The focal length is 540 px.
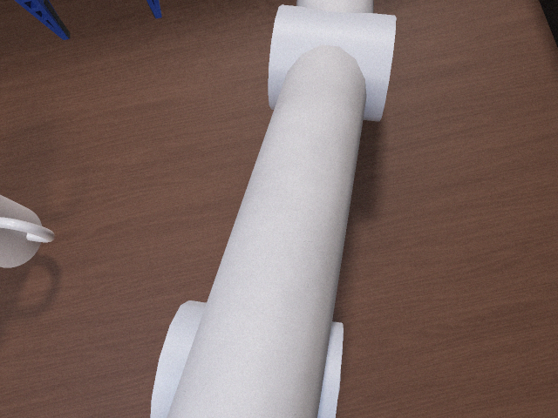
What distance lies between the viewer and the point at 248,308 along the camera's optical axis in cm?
28.3

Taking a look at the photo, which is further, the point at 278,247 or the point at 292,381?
the point at 278,247

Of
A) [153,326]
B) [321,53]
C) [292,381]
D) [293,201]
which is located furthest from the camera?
[153,326]

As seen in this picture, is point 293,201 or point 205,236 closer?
point 293,201

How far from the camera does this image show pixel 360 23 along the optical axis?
0.477 m

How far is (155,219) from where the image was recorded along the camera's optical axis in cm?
57.7

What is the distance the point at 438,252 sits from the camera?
0.550 meters

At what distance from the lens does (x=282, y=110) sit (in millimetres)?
419

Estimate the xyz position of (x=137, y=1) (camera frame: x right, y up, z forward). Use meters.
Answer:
(-0.169, 0.247, 0.647)

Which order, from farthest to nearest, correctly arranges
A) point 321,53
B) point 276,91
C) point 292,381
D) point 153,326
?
point 153,326 > point 276,91 > point 321,53 > point 292,381

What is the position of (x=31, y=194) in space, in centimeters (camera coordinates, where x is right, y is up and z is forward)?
(-26.9, 1.6, 59.3)

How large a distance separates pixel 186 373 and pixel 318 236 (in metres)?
0.110

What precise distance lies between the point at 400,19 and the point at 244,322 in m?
0.465

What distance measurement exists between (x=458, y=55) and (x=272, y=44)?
24.3 centimetres

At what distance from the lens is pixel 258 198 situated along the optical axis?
0.348 m

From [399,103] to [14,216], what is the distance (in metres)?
0.413

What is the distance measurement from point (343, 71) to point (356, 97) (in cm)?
2.6

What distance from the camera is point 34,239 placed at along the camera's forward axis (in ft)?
1.805

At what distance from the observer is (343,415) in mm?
517

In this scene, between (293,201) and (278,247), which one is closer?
(278,247)

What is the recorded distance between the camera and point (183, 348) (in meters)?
0.323

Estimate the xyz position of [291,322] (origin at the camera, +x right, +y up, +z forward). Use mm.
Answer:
(7, -59, 283)

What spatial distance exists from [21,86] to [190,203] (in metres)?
0.249
